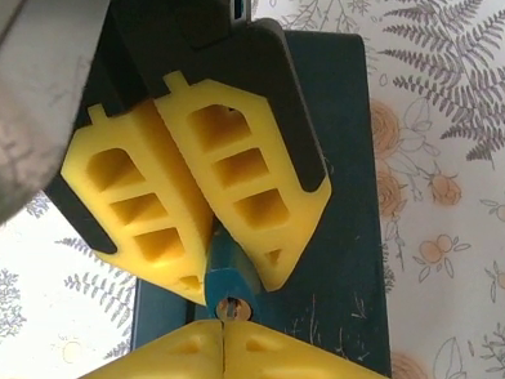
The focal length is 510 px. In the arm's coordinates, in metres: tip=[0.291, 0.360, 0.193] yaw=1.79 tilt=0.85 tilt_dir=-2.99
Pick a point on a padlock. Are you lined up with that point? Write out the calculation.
Padlock: at (227, 280)
Going straight down, the gripper lands at: (197, 355)
Gap right in the image ≈ 0.002 m
Gap up in the image ≈ 0.015 m
Image right, in the arm's axes = (cos(yaw), sin(yaw)) = (cos(1.79), sin(1.79)) = (-0.217, 0.976)
Image up, in the arm's axes = (-sin(yaw), cos(yaw)) = (-0.976, -0.217)
Move = gap right · image right + gap up · image up = 0.002 · (-0.217, 0.976) + 0.015 · (-0.976, -0.217) = (-0.015, -0.001) m
New position = tip + move = (0.291, 0.360) + (-0.015, -0.001) = (0.276, 0.359) m
Length of the move = √((-0.015)² + (-0.001)²) = 0.015 m
Lined up (within 0.02 m)? 0.015 < 0.02, so yes
